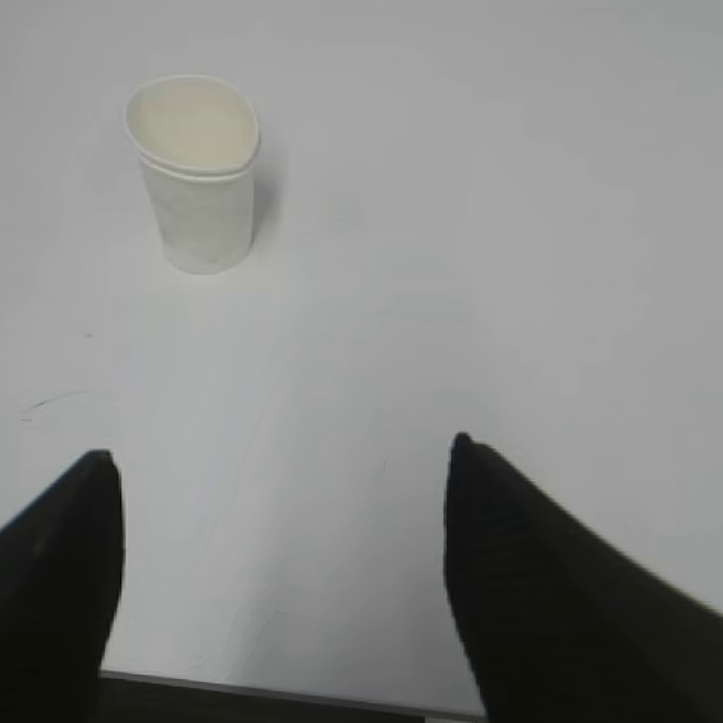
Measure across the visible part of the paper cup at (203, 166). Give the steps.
Actual size ~ 10.6 cm
Edges: (176, 76), (234, 265)
Apparent size = sqrt((234 - 176)**2 + (265 - 76)**2) = 198 px
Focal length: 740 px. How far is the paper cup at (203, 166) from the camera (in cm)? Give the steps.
Depth = focal length * actual size / apparent size = 740 * 10.6 / 198 = 39.6 cm
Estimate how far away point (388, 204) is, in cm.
46.6
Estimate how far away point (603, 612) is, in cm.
7.4
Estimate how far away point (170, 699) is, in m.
0.30
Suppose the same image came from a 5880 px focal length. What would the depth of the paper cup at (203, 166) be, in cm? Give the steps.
Depth = focal length * actual size / apparent size = 5880 * 10.6 / 198 = 314.8 cm
